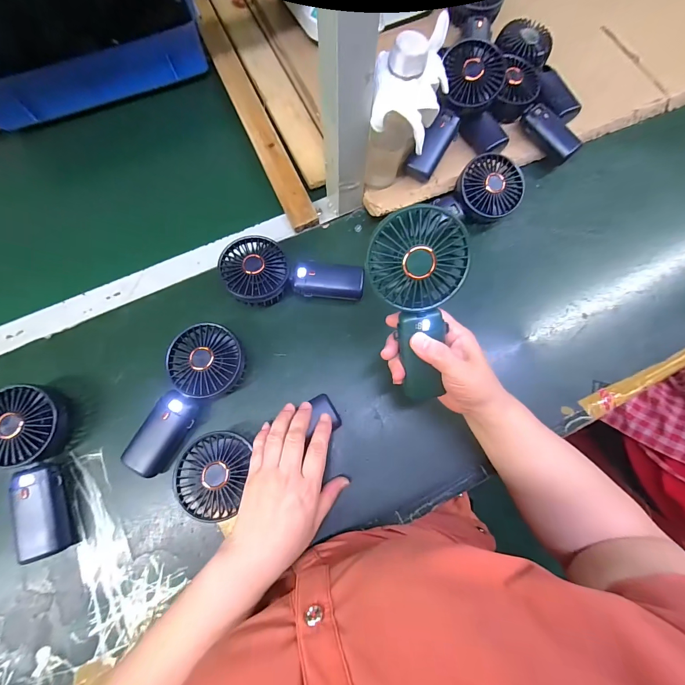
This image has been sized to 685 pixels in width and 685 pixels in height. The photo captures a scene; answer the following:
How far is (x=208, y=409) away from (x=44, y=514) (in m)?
0.193

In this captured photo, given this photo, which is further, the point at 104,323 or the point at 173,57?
the point at 173,57

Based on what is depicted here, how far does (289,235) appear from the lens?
469 mm

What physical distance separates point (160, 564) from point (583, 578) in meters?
0.419

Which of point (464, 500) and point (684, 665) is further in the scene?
point (464, 500)

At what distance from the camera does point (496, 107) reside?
50.6cm

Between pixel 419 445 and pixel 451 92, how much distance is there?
0.467 meters

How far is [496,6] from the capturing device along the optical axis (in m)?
0.555

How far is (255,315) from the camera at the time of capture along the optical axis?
0.437m

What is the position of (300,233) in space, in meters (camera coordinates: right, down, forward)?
(-0.060, -0.158, 0.472)

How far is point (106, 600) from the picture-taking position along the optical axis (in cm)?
34.4

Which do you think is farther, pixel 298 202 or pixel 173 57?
pixel 173 57

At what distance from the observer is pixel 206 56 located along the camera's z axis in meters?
0.560

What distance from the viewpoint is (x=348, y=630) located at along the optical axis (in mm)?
194

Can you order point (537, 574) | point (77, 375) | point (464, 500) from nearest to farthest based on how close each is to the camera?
point (537, 574), point (77, 375), point (464, 500)

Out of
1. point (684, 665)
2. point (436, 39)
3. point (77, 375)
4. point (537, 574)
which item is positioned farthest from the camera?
point (77, 375)

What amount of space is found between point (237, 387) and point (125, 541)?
0.204 meters

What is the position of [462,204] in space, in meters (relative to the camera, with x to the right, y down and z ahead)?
(0.164, -0.188, 0.445)

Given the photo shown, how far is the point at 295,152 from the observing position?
20.15 inches

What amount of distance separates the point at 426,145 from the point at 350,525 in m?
0.494

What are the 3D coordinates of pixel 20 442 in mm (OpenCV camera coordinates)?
(-349, 108, 353)

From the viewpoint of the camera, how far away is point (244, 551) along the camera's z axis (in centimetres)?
27.7

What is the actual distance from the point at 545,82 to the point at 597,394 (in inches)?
18.58
